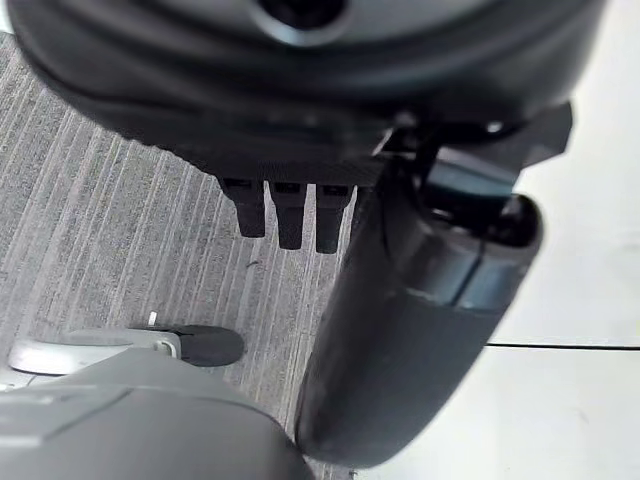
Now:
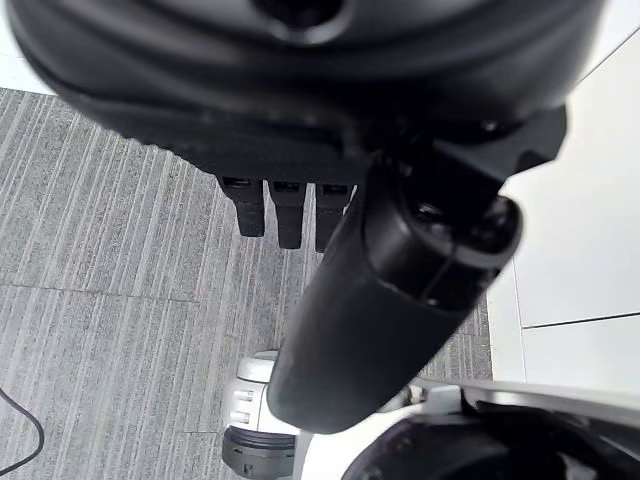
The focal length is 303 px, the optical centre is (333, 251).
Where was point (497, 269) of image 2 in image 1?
on the gripper
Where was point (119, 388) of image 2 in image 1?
out of view
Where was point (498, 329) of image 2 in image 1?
hidden
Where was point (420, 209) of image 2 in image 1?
on the gripper
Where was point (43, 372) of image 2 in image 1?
out of view
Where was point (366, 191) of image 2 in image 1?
on the gripper
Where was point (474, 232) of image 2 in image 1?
on the gripper
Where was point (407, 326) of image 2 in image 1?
on the gripper
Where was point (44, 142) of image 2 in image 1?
out of view
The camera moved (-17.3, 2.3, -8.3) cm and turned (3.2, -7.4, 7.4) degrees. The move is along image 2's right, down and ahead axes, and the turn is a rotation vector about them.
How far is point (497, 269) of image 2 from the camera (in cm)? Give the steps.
Match in image 1: it moves with the camera, so can't triangulate
Estimated depth ~ 5.6 cm
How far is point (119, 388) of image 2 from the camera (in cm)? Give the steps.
Match in image 1: out of view, so can't triangulate
Estimated depth ~ 57.3 cm
